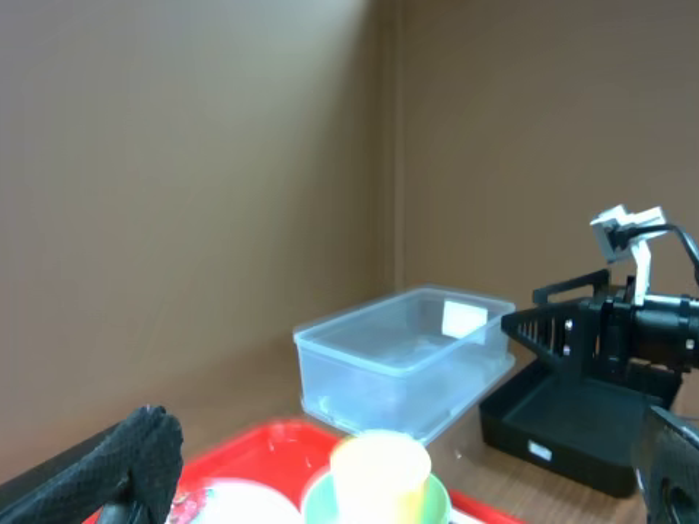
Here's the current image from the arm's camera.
Q1. I want to know how far the yellow cup at pixel 379,469 is from the camera. Use inches. Roughly is fine.
A1. 14 inches

Q2. Does aligning the hand with the yellow cup at pixel 379,469 involve moving right? (Y/N)
A2. N

Q3. Using the camera on the wrist, should the hand be nudged up or down to point right at the yellow cup at pixel 379,469?
A3. down

